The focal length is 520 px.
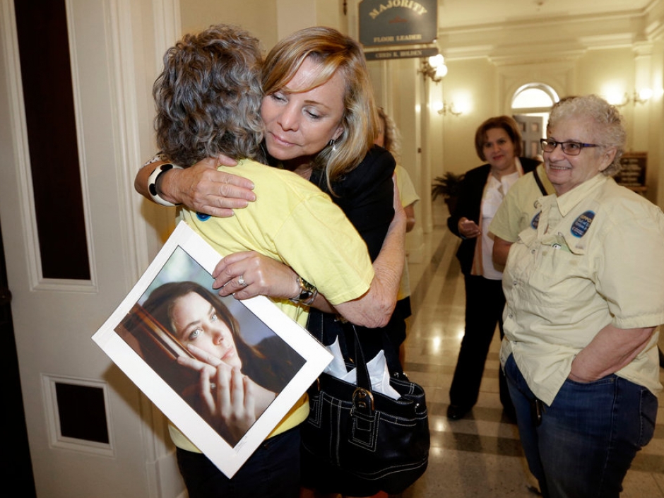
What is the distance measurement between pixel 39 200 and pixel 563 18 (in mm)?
14177

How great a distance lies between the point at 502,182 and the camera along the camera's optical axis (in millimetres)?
3475

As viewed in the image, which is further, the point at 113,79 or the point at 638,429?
the point at 113,79

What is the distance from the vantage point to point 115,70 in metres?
1.92

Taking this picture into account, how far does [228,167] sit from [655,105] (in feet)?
45.6

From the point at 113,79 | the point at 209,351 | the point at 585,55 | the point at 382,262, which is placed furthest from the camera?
the point at 585,55

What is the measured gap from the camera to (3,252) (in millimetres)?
2148

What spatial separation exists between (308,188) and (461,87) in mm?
14527

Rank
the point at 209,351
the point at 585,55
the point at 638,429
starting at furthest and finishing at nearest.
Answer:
1. the point at 585,55
2. the point at 638,429
3. the point at 209,351

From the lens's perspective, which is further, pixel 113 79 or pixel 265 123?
pixel 113 79

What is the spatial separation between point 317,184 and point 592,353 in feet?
3.19

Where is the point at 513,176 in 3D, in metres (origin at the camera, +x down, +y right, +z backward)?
(-0.48, 1.20, -3.47)

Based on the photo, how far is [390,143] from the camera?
3465 millimetres

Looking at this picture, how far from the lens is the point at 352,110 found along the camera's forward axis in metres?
1.28

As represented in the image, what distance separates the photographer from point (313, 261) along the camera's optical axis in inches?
39.6

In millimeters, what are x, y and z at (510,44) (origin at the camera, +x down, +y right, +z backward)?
(-5385, 4685, -13745)

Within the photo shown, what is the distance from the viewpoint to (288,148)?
3.98ft

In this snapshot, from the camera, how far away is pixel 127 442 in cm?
220

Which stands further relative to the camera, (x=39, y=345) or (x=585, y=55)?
(x=585, y=55)

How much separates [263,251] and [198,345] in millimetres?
234

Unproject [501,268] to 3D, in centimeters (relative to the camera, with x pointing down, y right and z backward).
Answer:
(11, 91, -284)

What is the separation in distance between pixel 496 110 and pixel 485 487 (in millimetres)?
13056

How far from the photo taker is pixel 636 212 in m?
1.54
